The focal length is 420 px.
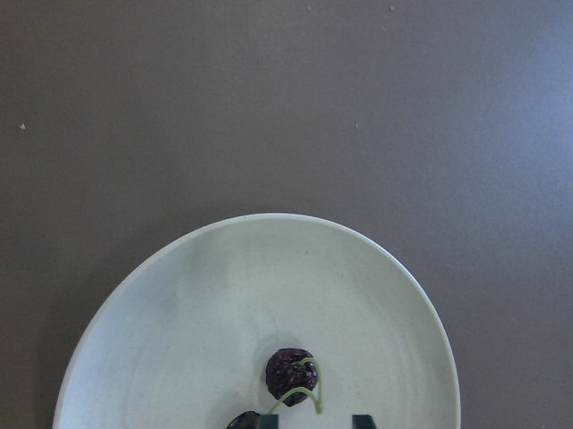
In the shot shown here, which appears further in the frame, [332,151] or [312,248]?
[332,151]

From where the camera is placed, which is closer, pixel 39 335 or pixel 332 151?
pixel 39 335

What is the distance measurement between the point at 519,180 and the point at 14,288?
32.6 cm

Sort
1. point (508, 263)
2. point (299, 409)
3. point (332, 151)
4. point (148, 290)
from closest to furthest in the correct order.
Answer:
point (148, 290) < point (299, 409) < point (332, 151) < point (508, 263)

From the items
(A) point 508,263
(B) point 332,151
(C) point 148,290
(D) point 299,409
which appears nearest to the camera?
(C) point 148,290

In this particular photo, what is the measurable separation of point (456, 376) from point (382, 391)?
44 millimetres

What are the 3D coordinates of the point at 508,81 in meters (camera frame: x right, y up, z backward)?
(0.169, 0.103, -0.317)

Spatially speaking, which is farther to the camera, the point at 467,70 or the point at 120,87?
the point at 467,70

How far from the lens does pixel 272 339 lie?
0.228 meters

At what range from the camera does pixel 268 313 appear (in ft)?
0.752

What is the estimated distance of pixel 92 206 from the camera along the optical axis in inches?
8.62

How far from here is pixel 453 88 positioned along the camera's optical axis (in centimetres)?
30.1

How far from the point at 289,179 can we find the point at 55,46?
0.148 metres

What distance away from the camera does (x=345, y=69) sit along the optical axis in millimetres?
277

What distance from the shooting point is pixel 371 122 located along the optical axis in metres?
0.276

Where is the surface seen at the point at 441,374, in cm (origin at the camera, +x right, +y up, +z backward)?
(9.0, -9.2, -24.2)

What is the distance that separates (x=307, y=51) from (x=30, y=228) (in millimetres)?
192

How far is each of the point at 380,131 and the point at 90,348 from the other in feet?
0.688

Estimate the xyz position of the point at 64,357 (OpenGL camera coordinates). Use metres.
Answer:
(-0.110, -0.070, -0.204)

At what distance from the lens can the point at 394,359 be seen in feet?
0.801

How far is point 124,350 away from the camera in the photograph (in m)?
0.195

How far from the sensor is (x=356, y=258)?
0.237 m

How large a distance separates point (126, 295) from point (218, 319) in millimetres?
50
